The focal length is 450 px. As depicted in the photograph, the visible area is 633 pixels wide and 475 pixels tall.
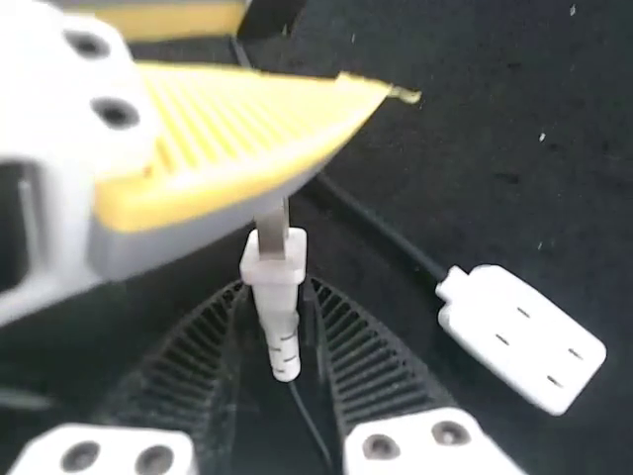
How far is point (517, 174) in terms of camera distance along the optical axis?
18.2cm

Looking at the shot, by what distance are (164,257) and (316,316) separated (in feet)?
0.171

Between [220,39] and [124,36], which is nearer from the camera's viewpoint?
[124,36]

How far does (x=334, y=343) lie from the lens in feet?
0.332

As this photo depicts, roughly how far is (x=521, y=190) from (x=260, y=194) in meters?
0.146

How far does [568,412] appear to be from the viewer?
0.165 m

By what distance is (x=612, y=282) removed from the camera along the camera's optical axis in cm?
17.6

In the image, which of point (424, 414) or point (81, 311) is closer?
point (424, 414)

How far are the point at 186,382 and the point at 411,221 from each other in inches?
4.44

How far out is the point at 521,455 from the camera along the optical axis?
16.2 centimetres

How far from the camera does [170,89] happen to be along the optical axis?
0.215 feet

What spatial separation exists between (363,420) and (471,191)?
4.81 inches

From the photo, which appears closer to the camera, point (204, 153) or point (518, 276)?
point (204, 153)

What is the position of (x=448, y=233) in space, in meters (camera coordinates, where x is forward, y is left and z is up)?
(0.175, -0.053, -0.001)

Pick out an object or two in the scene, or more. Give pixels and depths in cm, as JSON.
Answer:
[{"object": "white two-prong plug", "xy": [274, 269], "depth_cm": 11.2}, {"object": "white outlet socket", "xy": [521, 333], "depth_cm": 14.9}]

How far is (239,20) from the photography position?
4.05 inches

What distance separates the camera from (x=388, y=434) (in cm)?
7.5

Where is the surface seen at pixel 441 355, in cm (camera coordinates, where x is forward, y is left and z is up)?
(16.6, -4.8, -4.6)
